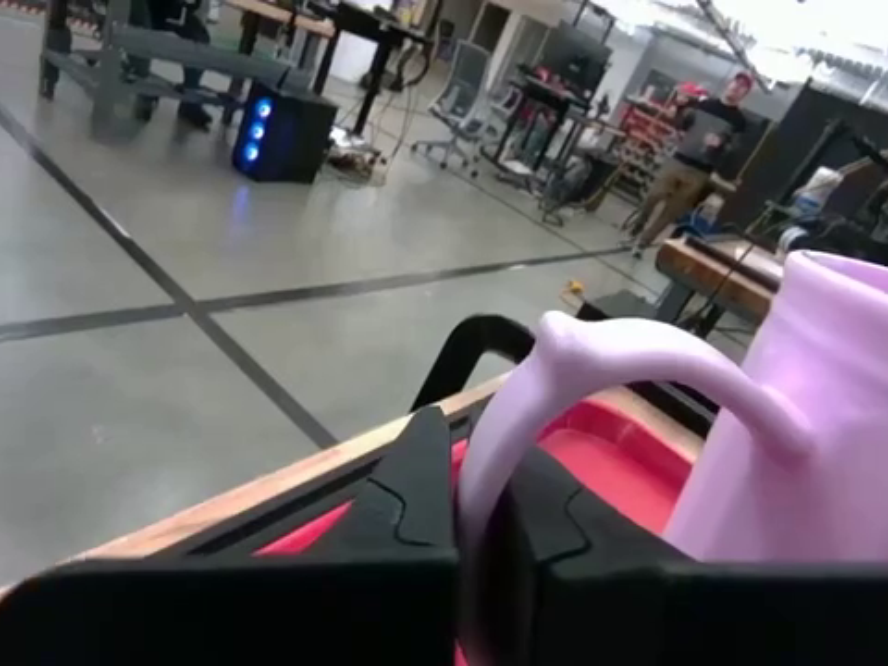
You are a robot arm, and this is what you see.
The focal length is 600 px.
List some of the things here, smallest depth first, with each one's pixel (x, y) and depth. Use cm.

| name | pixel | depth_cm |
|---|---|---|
| red plastic tray | [618, 459] | 46.4 |
| wooden workbench | [690, 271] | 144.1 |
| black computer tower | [283, 135] | 334.4 |
| black monitor | [581, 60] | 494.5 |
| black standing desk | [535, 89] | 501.6 |
| gray office chair | [461, 102] | 515.9 |
| gray office chair | [509, 98] | 521.2 |

